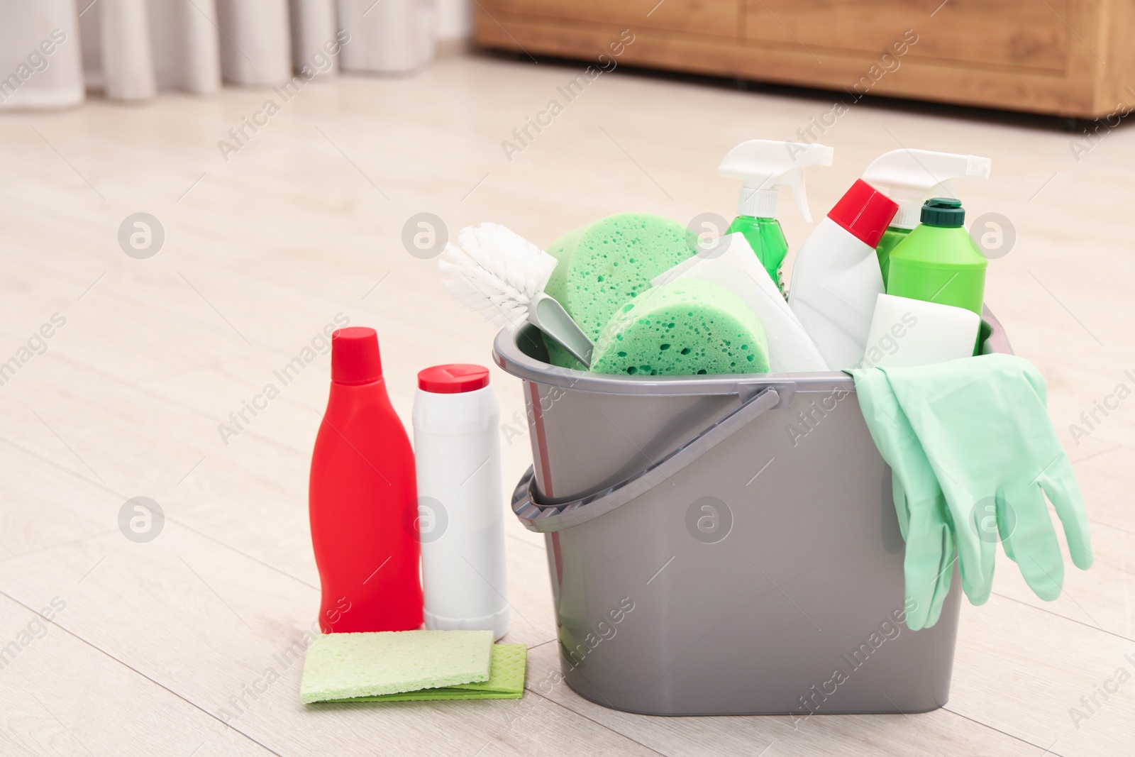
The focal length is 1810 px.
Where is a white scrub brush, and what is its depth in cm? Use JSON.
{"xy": [508, 284], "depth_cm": 131.7}
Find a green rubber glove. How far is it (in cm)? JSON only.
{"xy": [911, 501], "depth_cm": 121.5}
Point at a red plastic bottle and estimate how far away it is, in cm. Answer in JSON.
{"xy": [364, 499], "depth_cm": 140.4}
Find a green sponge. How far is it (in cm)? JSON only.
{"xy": [393, 663], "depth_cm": 136.3}
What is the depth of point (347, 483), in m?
1.401
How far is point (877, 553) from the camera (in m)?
1.273
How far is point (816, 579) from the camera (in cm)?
128.2
